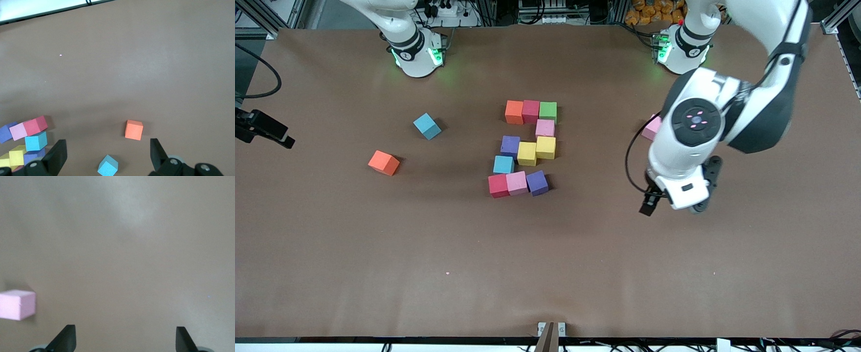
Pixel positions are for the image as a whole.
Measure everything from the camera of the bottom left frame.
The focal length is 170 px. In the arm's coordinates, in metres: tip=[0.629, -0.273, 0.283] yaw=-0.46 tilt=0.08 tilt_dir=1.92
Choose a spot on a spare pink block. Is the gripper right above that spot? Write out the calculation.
Spare pink block: pixel (15, 304)
Where the gripper would land: (139, 290)
Offset right in the picture ≈ -0.307 m
Offset up in the picture ≈ -0.025 m
Picture right, in the arm's axes = (cos(yaw), sin(yaw)) = (cos(-0.46), sin(-0.46)) = (0.896, -0.444)
Picture up, in the arm's axes = (-sin(yaw), cos(yaw)) = (0.444, 0.896)
Move = offset right × picture right + offset up × picture up = -0.307 × (0.896, -0.444) + (-0.025) × (0.444, 0.896) = (-0.286, 0.114) m
Target = tip + move = (0.629, -0.273) + (-0.286, 0.114) = (0.343, -0.159) m
Length of the move = √((-0.286)² + 0.114²) = 0.308 m
Lined up (within 0.02 m)? 0.308 ≥ 0.02, so no
